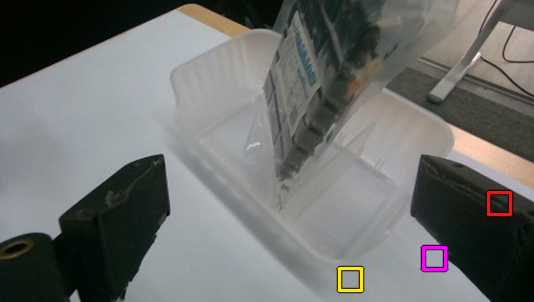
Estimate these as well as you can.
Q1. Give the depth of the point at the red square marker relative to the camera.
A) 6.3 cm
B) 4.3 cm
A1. A)

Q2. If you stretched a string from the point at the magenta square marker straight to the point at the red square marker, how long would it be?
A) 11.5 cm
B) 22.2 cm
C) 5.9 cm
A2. B)

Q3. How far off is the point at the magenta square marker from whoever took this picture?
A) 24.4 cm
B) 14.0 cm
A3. A)

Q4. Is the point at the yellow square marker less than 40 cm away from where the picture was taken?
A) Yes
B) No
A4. A)

